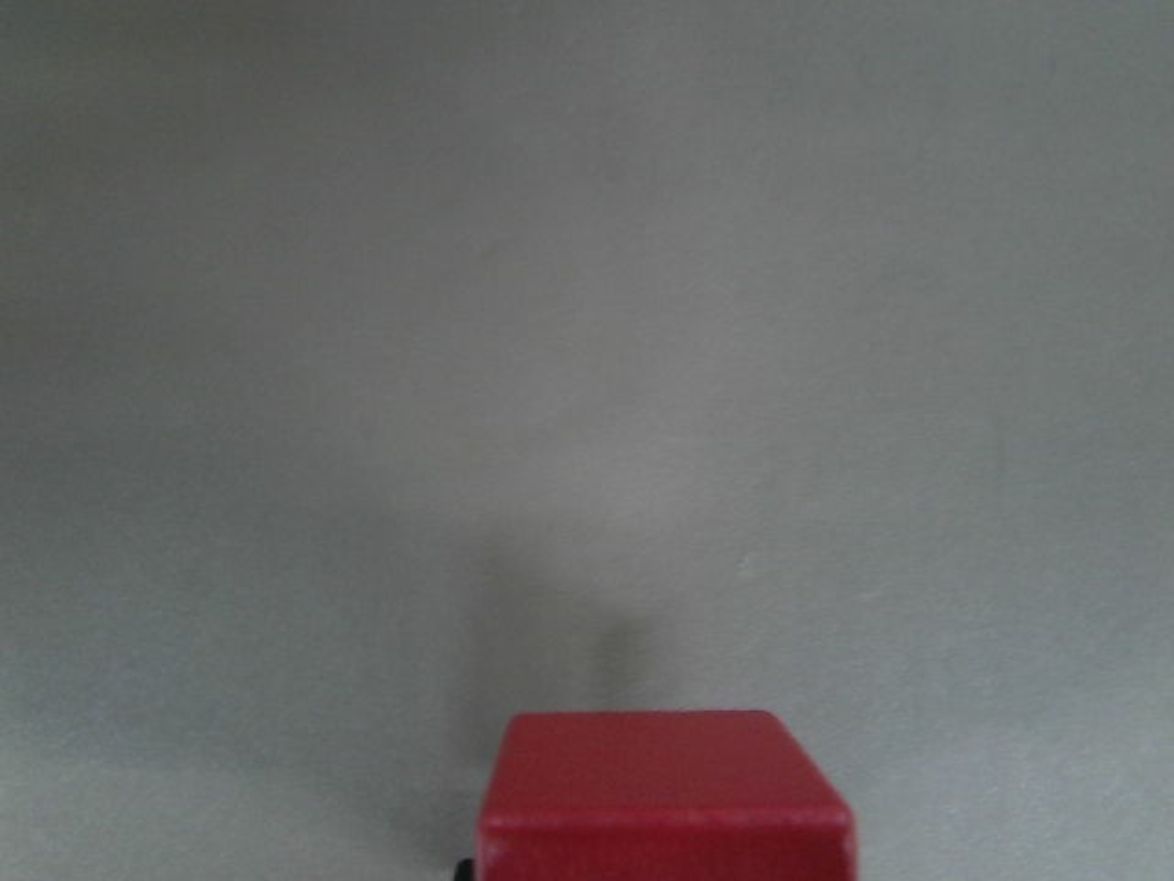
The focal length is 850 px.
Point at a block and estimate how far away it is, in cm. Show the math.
Position in the image: (600, 797)
Opposite edges: (487, 795), (839, 795)
Size in pixels = 839 - 487 = 352 px
Real size ~ 4.7 cm
Depth = focal length * real size / size in pixels = 850 * 4.7 / 352 = 11.3 cm
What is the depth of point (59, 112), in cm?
17.5
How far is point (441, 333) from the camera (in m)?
0.18
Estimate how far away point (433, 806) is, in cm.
17.7
